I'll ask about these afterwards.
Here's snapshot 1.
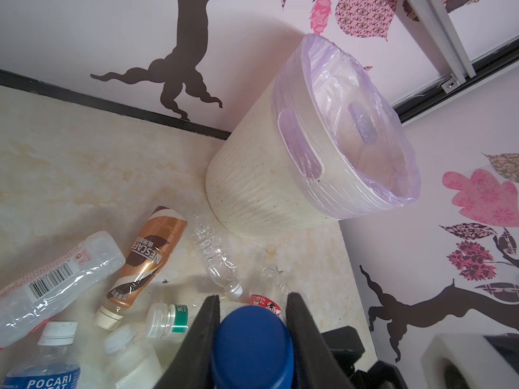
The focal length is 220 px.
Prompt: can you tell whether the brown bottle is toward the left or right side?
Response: left

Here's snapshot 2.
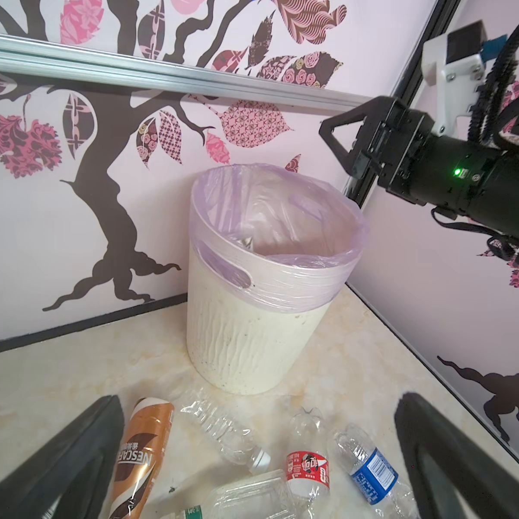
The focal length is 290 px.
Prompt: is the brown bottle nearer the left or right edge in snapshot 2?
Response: left

